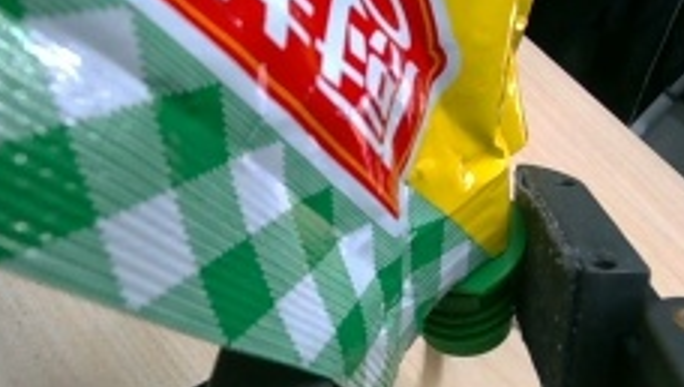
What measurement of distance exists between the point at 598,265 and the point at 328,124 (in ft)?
0.134

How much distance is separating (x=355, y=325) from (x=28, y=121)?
42mm

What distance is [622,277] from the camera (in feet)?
0.257

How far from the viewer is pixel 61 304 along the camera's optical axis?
0.626 ft

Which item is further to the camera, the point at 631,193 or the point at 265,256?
the point at 631,193

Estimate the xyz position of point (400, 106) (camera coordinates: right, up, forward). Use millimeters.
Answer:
(7, 10, 76)

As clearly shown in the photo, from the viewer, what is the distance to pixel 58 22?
1.73 inches

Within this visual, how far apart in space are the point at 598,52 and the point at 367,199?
1.995 meters

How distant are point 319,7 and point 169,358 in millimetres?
154

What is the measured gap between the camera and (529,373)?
260 mm

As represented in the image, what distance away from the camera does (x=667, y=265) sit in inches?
15.23

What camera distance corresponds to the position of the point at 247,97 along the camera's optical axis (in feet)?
0.186

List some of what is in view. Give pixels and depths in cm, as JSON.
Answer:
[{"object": "snack bag", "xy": [139, 43], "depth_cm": 4.8}]

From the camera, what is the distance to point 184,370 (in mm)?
194

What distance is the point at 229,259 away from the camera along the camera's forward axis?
0.058 m

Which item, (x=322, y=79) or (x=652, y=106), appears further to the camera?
(x=652, y=106)

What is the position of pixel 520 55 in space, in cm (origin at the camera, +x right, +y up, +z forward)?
(14.6, 11.2, 51.7)

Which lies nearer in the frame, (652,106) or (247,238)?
(247,238)
